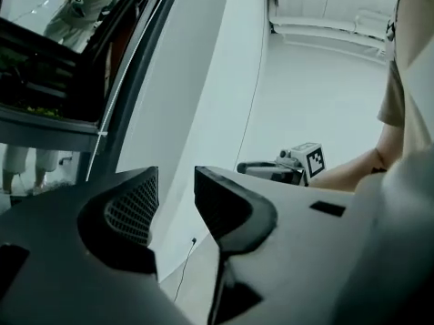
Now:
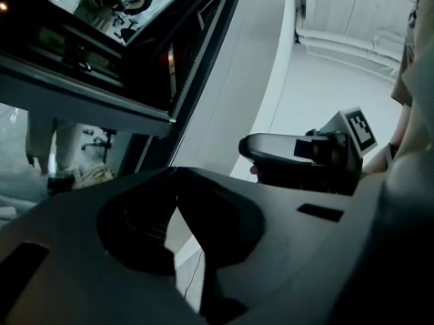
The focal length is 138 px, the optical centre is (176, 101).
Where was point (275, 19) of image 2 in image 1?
out of view
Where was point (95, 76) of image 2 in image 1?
[37, 90]
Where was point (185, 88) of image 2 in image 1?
[111, 97]
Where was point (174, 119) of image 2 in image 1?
[104, 131]
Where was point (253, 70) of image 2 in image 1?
[188, 61]
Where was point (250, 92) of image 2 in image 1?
[184, 90]
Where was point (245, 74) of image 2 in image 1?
[179, 67]
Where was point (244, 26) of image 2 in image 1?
[183, 11]
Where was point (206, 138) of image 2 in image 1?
[138, 154]
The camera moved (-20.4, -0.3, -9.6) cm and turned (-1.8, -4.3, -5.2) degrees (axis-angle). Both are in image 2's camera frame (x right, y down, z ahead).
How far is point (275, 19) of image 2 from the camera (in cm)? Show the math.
Match in image 1: out of view, so can't triangulate
Depth ≈ 42.9 cm
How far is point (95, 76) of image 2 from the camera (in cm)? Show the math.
Match in image 1: (37, 90)
Lens distortion: too large to triangulate
Depth ≈ 60.2 cm
